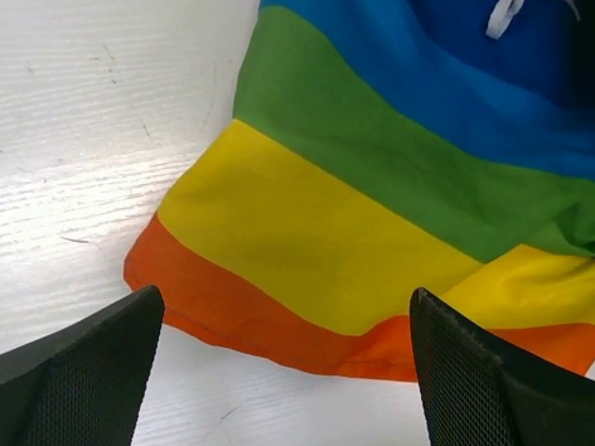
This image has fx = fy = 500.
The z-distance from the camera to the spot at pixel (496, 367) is 8.6 cm.
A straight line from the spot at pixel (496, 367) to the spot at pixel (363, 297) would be 17.7 cm long.
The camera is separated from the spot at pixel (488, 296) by 28.7 cm.
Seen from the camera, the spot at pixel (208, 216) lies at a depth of 24.2 cm.
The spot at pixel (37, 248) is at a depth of 25.3 cm.
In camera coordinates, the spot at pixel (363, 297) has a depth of 26.3 cm.
